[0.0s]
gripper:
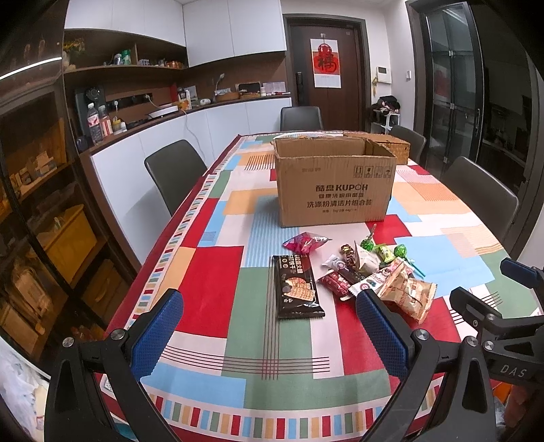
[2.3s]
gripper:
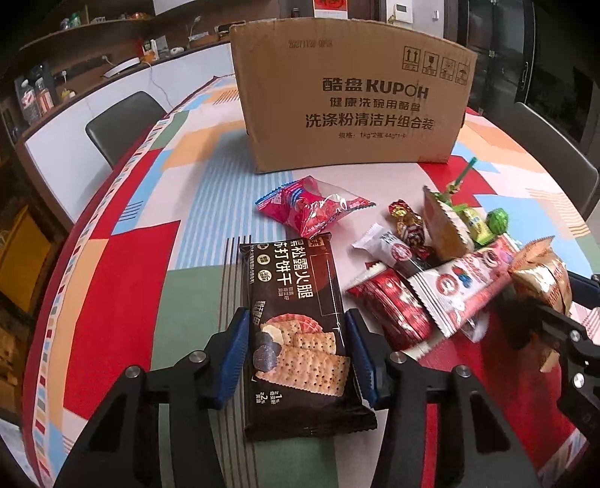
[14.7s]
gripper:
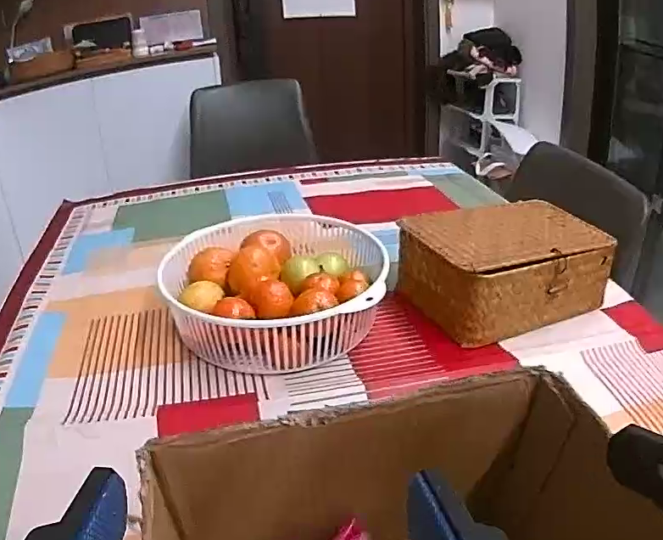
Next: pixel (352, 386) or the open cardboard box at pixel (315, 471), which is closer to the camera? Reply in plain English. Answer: Looking at pixel (352, 386) and the open cardboard box at pixel (315, 471), the camera sits closer to the open cardboard box at pixel (315, 471).
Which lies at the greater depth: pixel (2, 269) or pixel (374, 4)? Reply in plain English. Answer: Of pixel (2, 269) and pixel (374, 4), the one farther from the camera is pixel (374, 4).
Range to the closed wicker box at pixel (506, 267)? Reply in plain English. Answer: In this image, the depth of the closed wicker box at pixel (506, 267) is roughly 52.5cm.
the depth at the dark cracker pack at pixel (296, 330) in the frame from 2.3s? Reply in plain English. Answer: In camera coordinates, the dark cracker pack at pixel (296, 330) in the frame from 2.3s has a depth of 10.9cm.
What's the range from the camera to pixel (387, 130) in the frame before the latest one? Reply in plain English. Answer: The distance from the camera to pixel (387, 130) in the frame before the latest one is 18.8cm.
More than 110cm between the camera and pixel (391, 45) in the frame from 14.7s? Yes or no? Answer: Yes
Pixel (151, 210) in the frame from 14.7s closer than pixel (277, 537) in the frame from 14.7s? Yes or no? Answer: No
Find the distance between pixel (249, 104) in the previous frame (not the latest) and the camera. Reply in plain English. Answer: From where the picture was taken, pixel (249, 104) in the previous frame (not the latest) is about 15.5cm away.
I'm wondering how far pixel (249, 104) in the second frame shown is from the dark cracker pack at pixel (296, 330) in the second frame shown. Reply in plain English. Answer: The 3D distance between the dark cracker pack at pixel (296, 330) in the second frame shown and pixel (249, 104) in the second frame shown comes to 17.1cm.
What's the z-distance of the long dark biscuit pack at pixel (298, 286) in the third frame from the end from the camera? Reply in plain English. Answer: The camera sees the long dark biscuit pack at pixel (298, 286) in the third frame from the end at a depth of 29.2cm.
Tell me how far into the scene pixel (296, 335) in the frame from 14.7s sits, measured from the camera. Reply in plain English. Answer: Seen from the camera, pixel (296, 335) in the frame from 14.7s lies at a depth of 48.6cm.
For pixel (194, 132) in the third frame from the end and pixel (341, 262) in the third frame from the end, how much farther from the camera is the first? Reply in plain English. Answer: Pixel (194, 132) in the third frame from the end is farther from the camera than pixel (341, 262) in the third frame from the end by 133.2cm.
